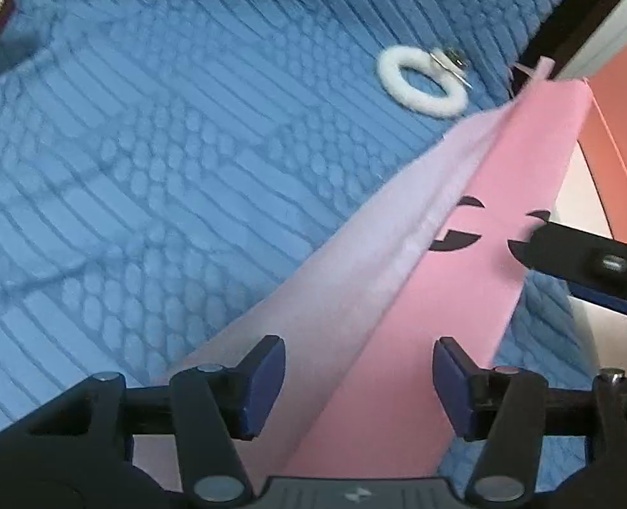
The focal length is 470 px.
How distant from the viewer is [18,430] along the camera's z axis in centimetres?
7.0

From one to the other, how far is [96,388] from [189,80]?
7.37 inches

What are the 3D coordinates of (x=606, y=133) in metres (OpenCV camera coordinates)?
(0.231, -0.097, 0.320)

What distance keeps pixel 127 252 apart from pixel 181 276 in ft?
0.081

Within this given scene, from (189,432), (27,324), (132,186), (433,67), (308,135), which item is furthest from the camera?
(433,67)

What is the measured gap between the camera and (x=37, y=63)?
7.92 inches

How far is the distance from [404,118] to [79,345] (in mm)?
219

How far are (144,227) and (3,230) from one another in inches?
2.49

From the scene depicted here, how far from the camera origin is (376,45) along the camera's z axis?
0.944 ft

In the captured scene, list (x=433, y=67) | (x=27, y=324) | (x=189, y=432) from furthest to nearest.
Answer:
1. (x=433, y=67)
2. (x=27, y=324)
3. (x=189, y=432)

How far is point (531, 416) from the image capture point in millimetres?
77

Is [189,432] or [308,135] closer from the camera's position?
[189,432]

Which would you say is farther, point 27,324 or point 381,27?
point 381,27

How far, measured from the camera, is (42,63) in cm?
20.2

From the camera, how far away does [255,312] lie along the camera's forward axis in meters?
0.194

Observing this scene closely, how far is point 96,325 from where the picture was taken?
0.559 feet

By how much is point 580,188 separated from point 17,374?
37.4 centimetres

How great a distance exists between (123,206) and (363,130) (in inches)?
5.43

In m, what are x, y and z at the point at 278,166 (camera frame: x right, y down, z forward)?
(-0.017, -0.043, 0.230)

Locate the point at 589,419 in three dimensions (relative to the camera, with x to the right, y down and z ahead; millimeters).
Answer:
(55, 34, 81)

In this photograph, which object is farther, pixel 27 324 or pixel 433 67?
pixel 433 67

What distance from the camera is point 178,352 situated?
7.02 inches

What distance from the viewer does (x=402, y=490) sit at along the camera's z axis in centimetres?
6.0
